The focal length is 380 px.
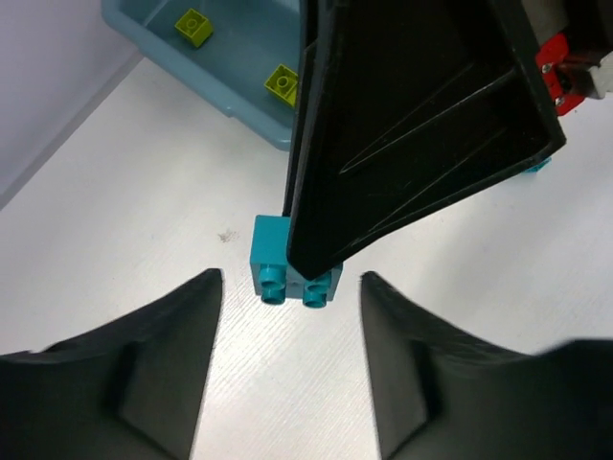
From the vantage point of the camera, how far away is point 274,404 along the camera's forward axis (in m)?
0.38

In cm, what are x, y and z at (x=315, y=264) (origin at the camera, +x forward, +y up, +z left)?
(11.6, -0.9, -0.4)

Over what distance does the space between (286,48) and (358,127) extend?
1.343 ft

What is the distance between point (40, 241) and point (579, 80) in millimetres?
536

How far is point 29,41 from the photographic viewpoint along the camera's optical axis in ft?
1.33

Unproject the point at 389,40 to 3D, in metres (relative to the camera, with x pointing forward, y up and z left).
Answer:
(0.085, 0.045, -0.020)

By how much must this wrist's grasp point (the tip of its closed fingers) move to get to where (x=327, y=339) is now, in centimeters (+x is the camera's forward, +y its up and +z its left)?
(23.1, -8.9, -3.0)

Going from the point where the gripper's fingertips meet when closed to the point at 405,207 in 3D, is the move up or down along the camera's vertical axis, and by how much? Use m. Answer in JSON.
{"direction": "up", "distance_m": 0.025}

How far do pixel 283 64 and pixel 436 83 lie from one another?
0.40 m

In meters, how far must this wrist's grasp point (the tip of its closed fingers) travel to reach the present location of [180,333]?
0.06

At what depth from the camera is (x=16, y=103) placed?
437 mm

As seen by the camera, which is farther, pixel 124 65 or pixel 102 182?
pixel 124 65

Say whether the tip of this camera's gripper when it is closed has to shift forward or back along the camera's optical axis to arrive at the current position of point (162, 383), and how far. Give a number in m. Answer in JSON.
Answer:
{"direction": "back", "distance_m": 0.061}

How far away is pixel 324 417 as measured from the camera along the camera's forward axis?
366 millimetres

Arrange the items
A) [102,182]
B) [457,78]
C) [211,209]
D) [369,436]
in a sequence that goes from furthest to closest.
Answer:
1. [102,182]
2. [211,209]
3. [369,436]
4. [457,78]

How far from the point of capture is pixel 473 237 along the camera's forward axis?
1.247ft

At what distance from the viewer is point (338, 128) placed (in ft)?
0.31

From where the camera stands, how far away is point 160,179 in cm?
44.9

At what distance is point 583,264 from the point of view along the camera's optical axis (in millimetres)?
359

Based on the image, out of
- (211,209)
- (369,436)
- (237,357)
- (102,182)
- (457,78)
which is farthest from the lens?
(102,182)

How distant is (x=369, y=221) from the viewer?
11.0cm

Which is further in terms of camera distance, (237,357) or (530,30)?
(237,357)

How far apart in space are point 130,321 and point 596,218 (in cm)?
43.3

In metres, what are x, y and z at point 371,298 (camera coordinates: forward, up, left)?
(0.119, -0.020, -0.022)

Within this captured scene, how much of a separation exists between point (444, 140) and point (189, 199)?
14.92 inches

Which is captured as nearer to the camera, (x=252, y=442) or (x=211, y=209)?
(x=252, y=442)

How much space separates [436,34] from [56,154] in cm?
53.1
